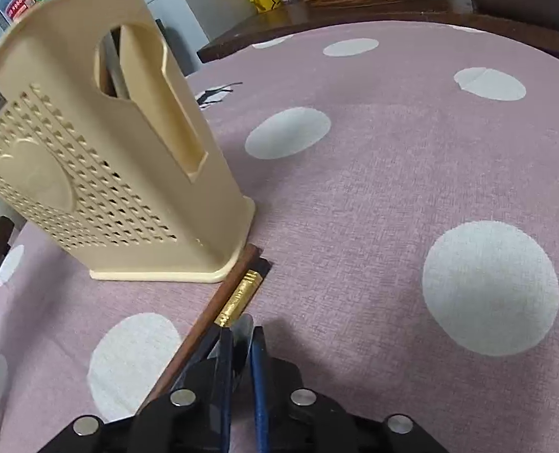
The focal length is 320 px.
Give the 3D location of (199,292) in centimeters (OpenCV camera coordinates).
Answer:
(-4.4, 3.6, 16.6)

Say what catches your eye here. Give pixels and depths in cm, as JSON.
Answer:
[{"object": "brown chopstick", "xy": [189, 351], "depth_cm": 13.9}, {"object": "holder", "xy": [76, 172], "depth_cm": 11.4}, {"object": "gold-tipped chopstick", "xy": [240, 298], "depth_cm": 14.8}]

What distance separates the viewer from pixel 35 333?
0.193m

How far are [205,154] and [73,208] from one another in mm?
74

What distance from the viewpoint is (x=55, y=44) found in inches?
2.68

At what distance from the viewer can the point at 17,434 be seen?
12.8 cm

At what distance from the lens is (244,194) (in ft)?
0.687

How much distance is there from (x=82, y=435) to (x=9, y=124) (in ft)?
0.400

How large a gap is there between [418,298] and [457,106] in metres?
0.166

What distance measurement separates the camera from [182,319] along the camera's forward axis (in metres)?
0.158

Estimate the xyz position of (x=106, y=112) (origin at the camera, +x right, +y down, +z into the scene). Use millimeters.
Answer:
(-59, -41, 92)

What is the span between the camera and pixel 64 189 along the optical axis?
0.122 m

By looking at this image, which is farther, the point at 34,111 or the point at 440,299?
the point at 440,299

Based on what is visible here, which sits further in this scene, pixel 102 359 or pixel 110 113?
pixel 102 359

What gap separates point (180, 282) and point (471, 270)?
0.511 ft

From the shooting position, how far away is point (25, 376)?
0.542 feet

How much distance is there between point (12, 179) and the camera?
0.396 feet

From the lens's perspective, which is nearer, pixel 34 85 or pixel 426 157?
pixel 34 85
